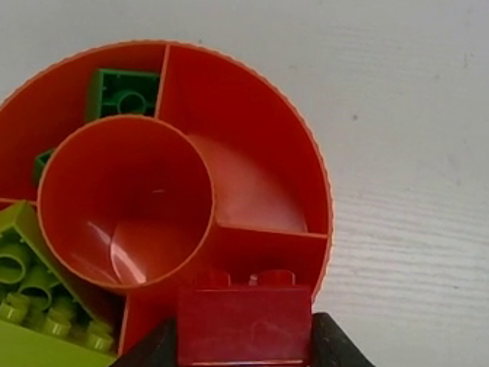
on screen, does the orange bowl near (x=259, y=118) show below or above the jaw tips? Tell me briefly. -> The orange bowl near (x=259, y=118) appears above the jaw tips in the photo.
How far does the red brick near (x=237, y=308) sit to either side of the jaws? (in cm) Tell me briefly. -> Roughly 0.2 cm left.
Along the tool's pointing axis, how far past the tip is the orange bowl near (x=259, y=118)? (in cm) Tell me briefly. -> Estimated 12.6 cm.
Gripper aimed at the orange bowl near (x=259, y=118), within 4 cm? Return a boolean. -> true
